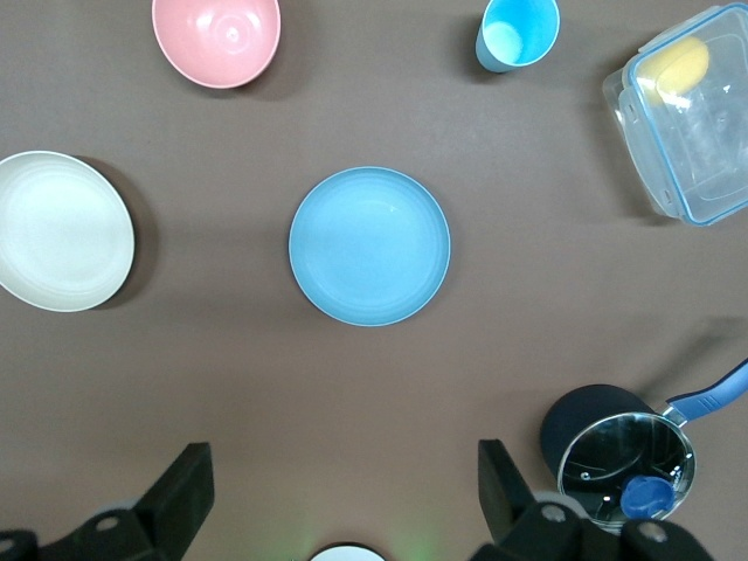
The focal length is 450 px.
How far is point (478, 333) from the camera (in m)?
0.599
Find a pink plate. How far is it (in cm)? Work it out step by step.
Location: (219, 41)
Opposite edges: (159, 44), (277, 44)
Apparent span = 277 - 159 = 118 px
Physical span ~ 13.0 cm
Distance from the camera = focal length * physical span / apparent span = 450 * 13.0 / 118 = 49.6 cm
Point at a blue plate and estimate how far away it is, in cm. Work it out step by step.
Location: (369, 233)
Opposite edges: (289, 246), (449, 246)
Apparent span = 449 - 289 = 160 px
Physical span ~ 19.9 cm
Distance from the camera = focal length * physical span / apparent span = 450 * 19.9 / 160 = 56.0 cm
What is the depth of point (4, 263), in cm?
54.5
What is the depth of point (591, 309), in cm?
59.2
